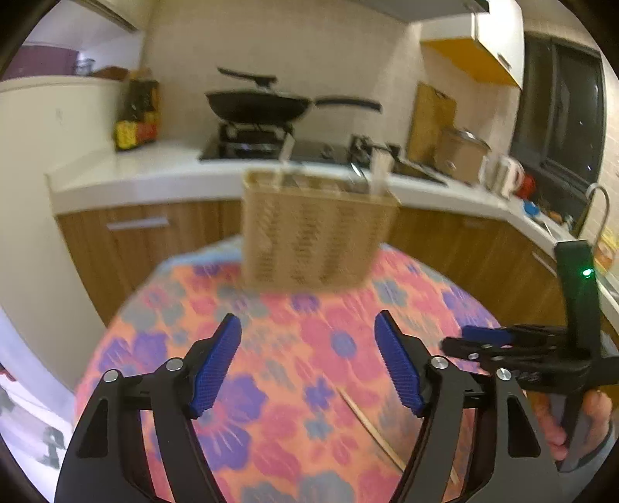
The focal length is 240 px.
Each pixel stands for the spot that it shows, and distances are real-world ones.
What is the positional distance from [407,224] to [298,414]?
566mm

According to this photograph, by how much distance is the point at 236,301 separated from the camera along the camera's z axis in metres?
0.293

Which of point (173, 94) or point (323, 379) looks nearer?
point (323, 379)

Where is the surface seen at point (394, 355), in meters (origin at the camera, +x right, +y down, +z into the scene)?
(0.036, 0.041, 0.090)

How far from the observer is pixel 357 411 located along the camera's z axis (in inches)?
7.75

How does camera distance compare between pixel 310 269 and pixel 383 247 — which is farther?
pixel 383 247

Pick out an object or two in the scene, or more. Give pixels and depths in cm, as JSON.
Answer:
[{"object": "tan woven rectangular utensil basket", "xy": [317, 236], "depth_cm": 27.8}]

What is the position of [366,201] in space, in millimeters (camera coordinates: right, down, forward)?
(65, -63, 261)

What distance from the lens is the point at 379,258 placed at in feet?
1.426

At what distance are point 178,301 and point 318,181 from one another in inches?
9.56

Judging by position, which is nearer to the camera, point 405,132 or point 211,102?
point 211,102

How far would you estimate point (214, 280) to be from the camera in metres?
0.314

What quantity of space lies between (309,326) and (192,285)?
0.167 m

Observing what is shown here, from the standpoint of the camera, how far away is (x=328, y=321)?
295 millimetres

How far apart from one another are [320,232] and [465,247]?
78.3cm

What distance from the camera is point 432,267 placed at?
30.78 inches

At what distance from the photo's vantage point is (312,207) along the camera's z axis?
25.4 centimetres

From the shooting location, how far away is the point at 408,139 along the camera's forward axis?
1.080m
